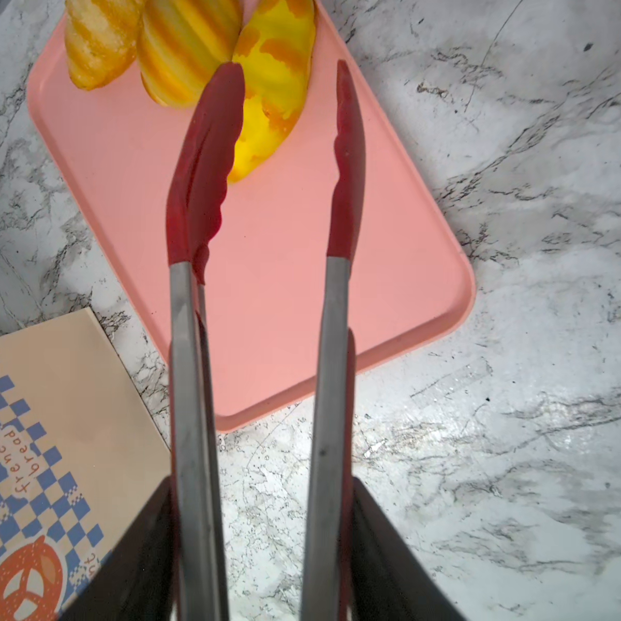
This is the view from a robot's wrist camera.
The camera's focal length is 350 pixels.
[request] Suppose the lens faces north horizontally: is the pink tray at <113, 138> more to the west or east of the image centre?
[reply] west
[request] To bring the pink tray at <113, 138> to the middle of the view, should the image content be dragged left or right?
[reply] right
